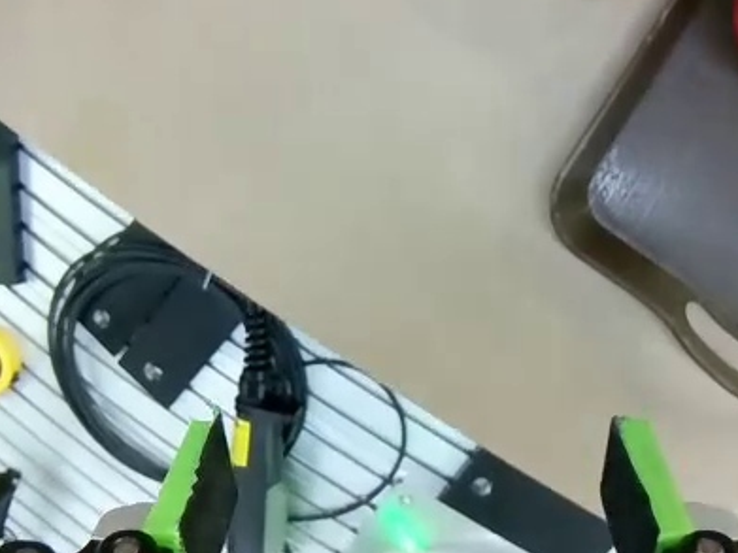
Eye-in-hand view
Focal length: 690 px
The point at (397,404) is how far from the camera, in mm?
It's roughly 544mm from the lens.

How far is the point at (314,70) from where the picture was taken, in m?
Approximately 0.361m.

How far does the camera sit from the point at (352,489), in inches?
Roughly 22.3in.

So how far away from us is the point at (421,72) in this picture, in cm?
Roughly 35.3cm from the viewpoint.

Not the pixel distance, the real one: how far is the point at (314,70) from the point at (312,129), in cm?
About 3.2cm, straight-line.

